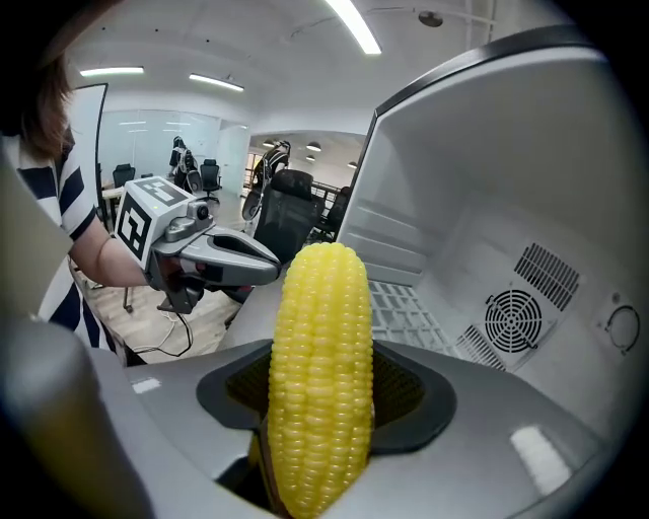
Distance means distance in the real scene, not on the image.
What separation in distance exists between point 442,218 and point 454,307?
15.6 centimetres

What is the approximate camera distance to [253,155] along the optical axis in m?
4.009

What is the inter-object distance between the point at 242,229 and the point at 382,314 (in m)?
3.084

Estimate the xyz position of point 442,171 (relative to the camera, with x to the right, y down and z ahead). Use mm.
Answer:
(176, -131, 177)

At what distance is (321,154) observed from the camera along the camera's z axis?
11.654 feet

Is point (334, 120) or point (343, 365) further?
point (334, 120)

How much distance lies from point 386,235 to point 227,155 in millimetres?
5584

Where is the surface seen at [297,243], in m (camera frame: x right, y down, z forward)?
(-0.201, -0.115, 1.130)

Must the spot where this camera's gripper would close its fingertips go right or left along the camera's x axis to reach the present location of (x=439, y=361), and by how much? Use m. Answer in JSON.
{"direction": "right", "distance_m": 0.060}

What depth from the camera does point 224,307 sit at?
123.0 cm

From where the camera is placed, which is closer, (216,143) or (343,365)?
(343,365)

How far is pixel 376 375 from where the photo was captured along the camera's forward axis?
0.247 feet

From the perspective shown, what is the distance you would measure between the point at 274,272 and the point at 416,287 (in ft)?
0.933

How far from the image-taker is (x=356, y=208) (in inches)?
8.18

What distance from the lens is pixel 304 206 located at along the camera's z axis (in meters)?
1.041

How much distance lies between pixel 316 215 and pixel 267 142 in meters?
4.586

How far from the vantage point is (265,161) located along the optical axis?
71.03 inches

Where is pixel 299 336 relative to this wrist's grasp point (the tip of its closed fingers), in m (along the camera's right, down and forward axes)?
(-0.006, -0.014, -0.034)

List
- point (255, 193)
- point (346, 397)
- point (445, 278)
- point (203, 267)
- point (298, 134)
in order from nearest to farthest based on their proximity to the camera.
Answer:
point (346, 397) < point (203, 267) < point (445, 278) < point (255, 193) < point (298, 134)

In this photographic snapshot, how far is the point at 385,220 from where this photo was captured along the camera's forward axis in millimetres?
219

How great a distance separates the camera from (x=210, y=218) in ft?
0.566

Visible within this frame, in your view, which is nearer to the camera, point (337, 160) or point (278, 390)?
point (278, 390)

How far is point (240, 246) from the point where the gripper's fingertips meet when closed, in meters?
0.146

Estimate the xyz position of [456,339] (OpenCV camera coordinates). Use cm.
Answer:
(22.0, 13.3, 19.0)

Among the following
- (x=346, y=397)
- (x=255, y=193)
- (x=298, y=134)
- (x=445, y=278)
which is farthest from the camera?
(x=298, y=134)

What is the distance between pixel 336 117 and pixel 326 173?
1.542 metres

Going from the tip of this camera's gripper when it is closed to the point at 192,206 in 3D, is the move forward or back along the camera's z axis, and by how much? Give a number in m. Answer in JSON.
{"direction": "forward", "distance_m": 0.031}
